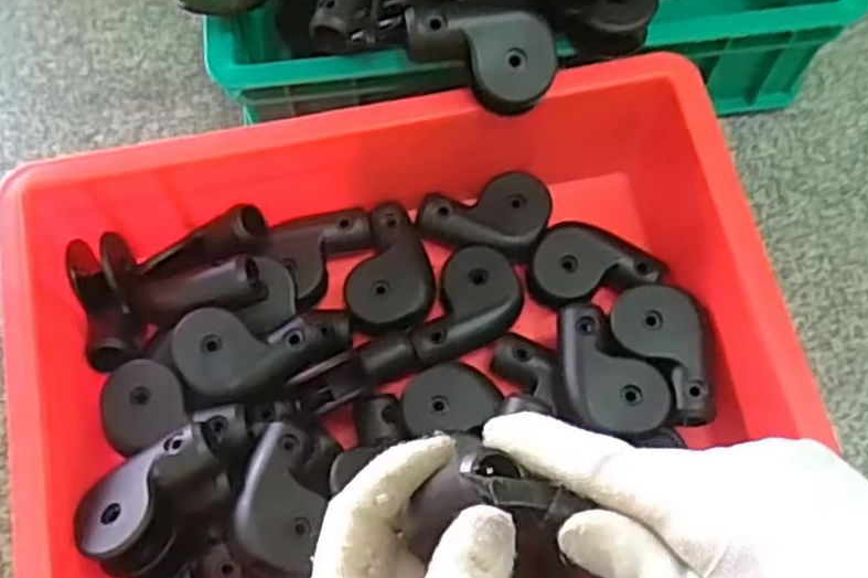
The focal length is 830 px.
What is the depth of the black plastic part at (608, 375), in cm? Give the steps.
Edge pixels: (597, 307), (598, 432)
Physical size: about 6.2 cm
Size in pixels = sqrt((598 - 597)^2 + (432 - 307)^2) = 125 px
Depth = focal length * physical size / size in pixels = 830 * 6.2 / 125 = 41.2 cm
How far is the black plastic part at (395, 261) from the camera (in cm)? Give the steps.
Edge pixels: (388, 203), (388, 332)
Physical size: about 7.1 cm
Size in pixels = 332 - 203 = 129 px
Depth = focal length * physical size / size in pixels = 830 * 7.1 / 129 = 45.7 cm
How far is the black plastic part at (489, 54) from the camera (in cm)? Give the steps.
Edge pixels: (408, 55), (557, 55)
Physical size: about 7.1 cm
Size in pixels = 557 - 408 = 149 px
Depth = focal length * physical size / size in pixels = 830 * 7.1 / 149 = 39.6 cm
